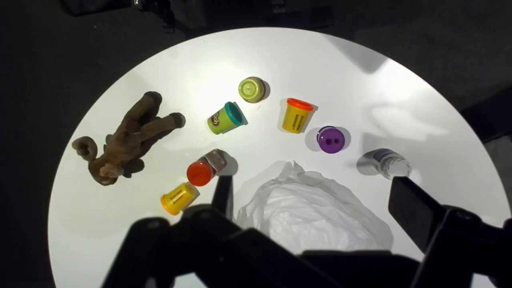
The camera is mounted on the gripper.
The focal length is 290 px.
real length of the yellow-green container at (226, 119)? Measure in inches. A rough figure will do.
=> 3 inches
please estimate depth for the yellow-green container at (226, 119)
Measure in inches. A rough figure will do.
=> 22 inches
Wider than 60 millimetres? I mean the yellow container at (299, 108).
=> no
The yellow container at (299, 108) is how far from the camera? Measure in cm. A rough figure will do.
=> 53 centimetres
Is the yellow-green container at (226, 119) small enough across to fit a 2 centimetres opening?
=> no
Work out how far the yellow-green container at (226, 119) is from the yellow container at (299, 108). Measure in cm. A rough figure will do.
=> 14 centimetres
